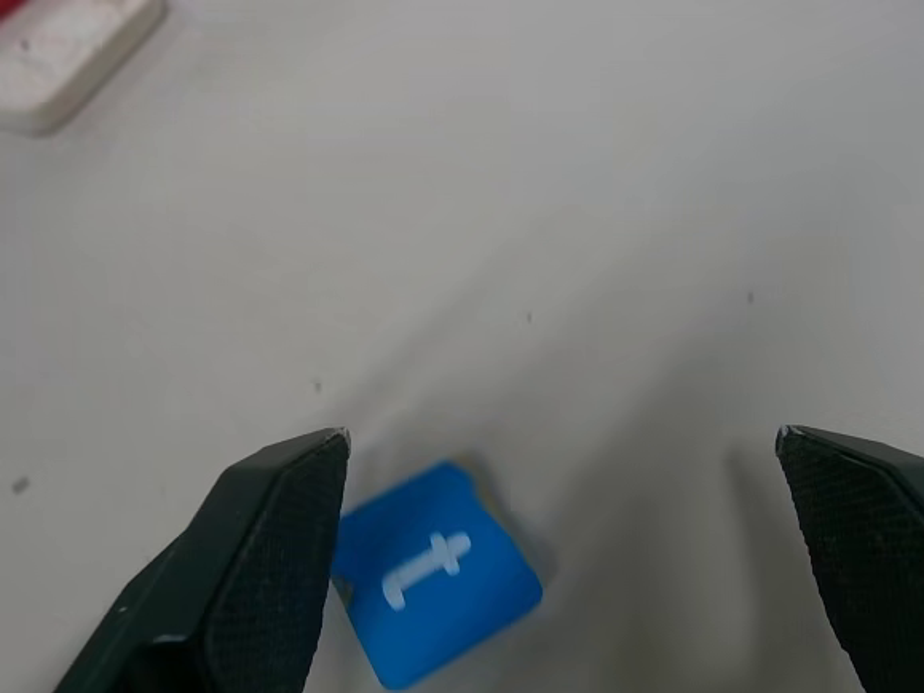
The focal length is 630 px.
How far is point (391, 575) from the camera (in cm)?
10.5
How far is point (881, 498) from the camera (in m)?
0.074
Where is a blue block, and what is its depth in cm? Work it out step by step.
Pixel: (434, 575)
Opposite edges: (350, 617), (500, 525)
Apparent span = √((500 − 350)² + (617 − 525)²) = 176 px
Physical span ≈ 2.9 cm
Distance = focal length × physical span / apparent span = 630 × 2.9 / 176 = 10.4 cm
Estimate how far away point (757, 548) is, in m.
0.110
